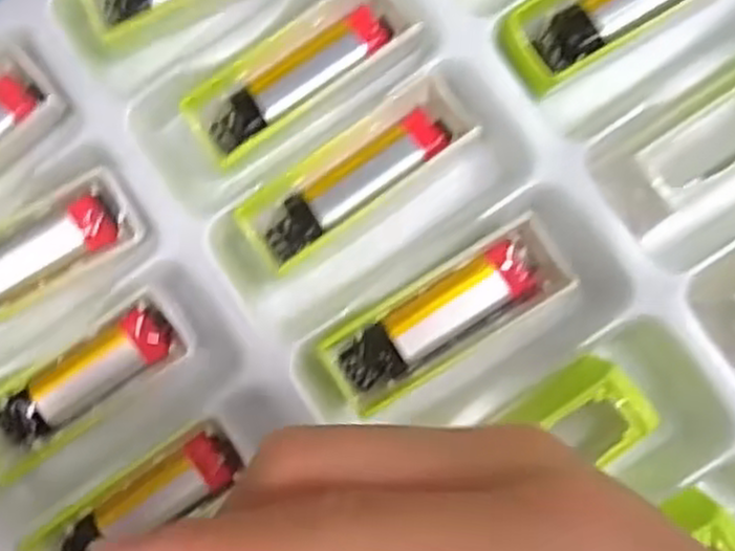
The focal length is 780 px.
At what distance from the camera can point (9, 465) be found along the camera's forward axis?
25.5cm

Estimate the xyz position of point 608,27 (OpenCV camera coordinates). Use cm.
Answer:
(7.6, -7.9, 25.5)

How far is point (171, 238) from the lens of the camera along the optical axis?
0.255 meters

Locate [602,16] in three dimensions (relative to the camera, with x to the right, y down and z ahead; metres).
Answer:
(0.074, -0.082, 0.255)

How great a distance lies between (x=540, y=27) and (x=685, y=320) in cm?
10.4

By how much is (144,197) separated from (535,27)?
0.461ft

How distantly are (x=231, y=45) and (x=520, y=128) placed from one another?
0.102m

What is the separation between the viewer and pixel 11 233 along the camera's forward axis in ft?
0.851

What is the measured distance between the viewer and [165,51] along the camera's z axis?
27.8cm

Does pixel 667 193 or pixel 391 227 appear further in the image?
pixel 391 227

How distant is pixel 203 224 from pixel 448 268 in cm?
8.1

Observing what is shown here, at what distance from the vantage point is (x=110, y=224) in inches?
10.40

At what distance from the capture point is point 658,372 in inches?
10.29

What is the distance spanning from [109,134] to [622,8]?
0.171 m

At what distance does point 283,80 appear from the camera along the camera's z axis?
10.32 inches

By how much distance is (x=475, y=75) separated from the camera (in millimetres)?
255

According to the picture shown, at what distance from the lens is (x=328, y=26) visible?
26.2 cm

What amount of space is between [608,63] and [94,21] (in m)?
0.177

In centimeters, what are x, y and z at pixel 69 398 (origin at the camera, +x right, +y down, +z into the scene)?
(-10.0, 4.1, 25.5)
